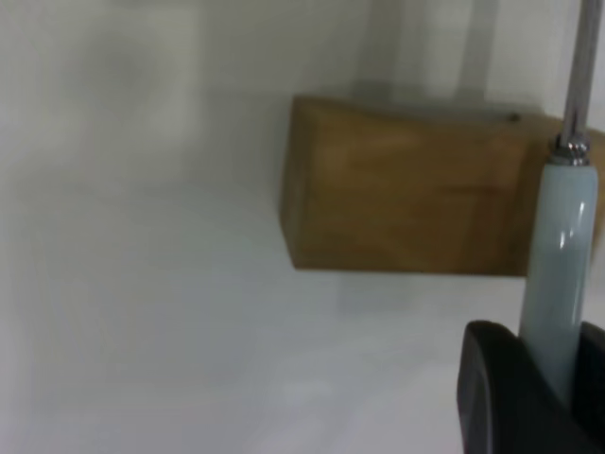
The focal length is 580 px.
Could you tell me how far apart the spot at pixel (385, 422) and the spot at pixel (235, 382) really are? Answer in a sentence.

The estimated distance from the spot at pixel (235, 382) to the spot at pixel (385, 422) is 4.7 centimeters.

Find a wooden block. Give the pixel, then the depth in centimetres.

(407, 190), 11.3 centimeters

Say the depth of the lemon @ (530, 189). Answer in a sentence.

I don't see a lemon.

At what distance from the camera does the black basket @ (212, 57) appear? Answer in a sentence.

There isn't a black basket in this view.

